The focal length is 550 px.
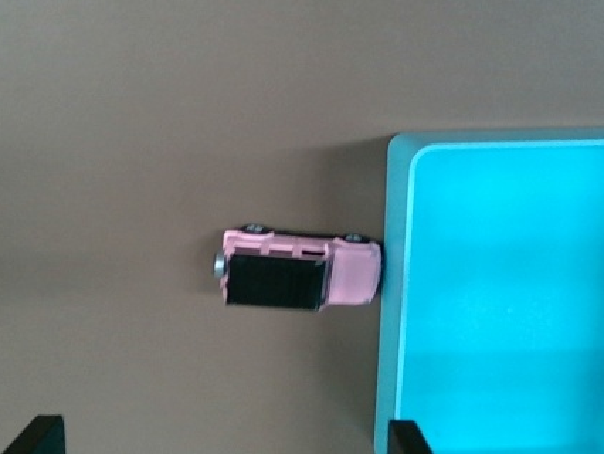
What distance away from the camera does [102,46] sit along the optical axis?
0.384 m

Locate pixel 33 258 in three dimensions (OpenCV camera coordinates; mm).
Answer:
(-217, 26, 429)

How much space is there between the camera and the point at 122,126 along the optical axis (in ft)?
1.320

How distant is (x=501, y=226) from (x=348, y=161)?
0.138 metres

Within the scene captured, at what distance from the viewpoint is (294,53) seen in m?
0.397

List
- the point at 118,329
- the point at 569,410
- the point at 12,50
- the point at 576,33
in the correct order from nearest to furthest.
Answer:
1. the point at 12,50
2. the point at 576,33
3. the point at 118,329
4. the point at 569,410

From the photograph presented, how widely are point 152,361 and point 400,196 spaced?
0.848 ft

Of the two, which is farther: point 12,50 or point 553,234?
point 553,234

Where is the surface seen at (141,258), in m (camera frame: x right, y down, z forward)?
(-0.130, 0.026, 0.437)

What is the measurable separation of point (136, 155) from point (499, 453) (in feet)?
1.384

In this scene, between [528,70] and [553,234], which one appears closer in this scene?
[528,70]

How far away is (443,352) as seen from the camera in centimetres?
48.7

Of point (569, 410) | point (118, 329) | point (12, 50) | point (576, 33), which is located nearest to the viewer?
point (12, 50)

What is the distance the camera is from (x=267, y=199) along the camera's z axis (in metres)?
0.431

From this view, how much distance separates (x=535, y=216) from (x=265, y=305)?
0.751 ft

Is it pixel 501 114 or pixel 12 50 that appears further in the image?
pixel 501 114

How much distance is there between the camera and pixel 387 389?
0.422 m

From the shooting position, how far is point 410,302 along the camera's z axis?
0.470 metres

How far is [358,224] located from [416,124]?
9.0cm

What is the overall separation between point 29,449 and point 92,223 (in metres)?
0.321

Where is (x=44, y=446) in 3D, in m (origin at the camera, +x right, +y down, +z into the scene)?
(-0.064, 0.055, 0.132)

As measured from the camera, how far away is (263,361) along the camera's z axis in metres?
0.475

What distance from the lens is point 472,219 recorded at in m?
0.450
